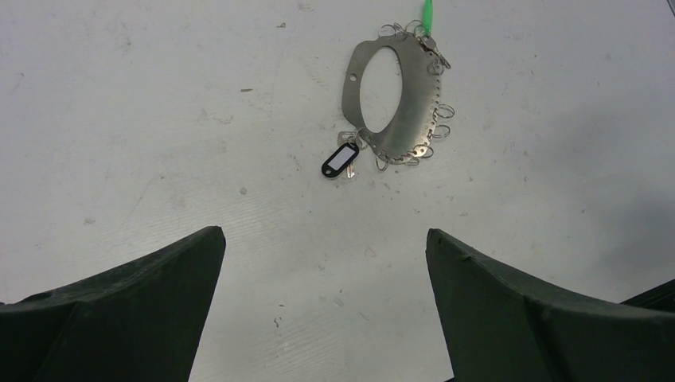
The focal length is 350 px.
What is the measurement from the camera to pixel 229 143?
0.349 meters

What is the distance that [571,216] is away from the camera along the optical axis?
0.429 meters

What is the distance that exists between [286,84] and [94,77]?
0.187m

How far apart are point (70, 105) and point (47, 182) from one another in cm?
7.6

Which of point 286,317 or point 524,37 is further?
point 524,37

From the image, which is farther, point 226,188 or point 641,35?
point 641,35

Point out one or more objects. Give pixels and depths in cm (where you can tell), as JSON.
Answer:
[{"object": "black-headed key", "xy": [339, 160], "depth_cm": 36.9}, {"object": "keyring", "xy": [414, 95]}]

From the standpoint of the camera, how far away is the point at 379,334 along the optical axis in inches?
13.49

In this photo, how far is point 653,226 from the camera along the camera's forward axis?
1.501 feet

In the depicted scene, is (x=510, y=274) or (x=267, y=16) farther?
(x=267, y=16)

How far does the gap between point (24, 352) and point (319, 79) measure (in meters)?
0.367

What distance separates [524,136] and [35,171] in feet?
1.740

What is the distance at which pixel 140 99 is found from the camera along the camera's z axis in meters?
0.338

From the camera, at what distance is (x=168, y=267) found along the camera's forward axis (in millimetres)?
101

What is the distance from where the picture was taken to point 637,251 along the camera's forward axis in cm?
44.2

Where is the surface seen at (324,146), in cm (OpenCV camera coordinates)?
(-1.2, -5.3, 37.2)

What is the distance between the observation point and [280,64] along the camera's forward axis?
1.249ft

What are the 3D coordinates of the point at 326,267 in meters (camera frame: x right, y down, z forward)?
(-0.009, 0.072, 0.345)
